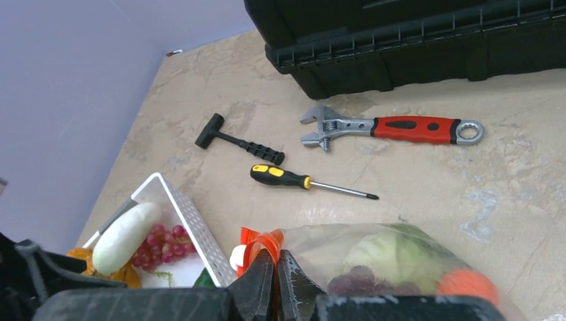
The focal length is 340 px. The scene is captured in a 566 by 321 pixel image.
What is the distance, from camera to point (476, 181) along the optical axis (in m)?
0.376

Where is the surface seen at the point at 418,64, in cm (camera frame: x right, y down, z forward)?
(17.6, -12.4, 43.8)

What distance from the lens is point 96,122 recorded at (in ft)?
2.600

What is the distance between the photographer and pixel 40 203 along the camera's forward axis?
68.4 cm

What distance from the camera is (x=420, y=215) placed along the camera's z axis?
38.8 cm

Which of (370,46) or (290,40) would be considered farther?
(290,40)

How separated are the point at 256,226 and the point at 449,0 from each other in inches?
14.40

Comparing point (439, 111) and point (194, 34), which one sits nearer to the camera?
point (439, 111)

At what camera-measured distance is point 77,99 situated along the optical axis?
76.0 centimetres

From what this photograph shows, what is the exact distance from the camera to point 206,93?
2.446 ft

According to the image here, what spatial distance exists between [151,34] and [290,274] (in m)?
0.962

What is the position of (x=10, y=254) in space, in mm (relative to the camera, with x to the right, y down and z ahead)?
(-223, 77, 266)

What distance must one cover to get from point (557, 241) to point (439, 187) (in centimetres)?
11.9

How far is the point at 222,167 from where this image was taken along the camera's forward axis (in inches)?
23.62

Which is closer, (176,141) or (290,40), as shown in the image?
(290,40)

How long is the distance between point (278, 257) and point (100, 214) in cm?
72.3

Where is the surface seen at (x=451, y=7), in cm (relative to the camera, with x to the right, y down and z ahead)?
(17.2, -15.7, 34.8)

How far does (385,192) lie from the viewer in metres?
0.424

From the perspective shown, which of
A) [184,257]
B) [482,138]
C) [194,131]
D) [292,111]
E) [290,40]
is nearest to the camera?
[482,138]

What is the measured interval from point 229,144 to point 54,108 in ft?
1.360

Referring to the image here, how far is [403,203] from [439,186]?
4.5 cm

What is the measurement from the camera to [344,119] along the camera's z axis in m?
0.500

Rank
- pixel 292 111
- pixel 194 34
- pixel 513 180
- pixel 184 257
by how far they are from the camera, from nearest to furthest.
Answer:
pixel 513 180 → pixel 184 257 → pixel 292 111 → pixel 194 34
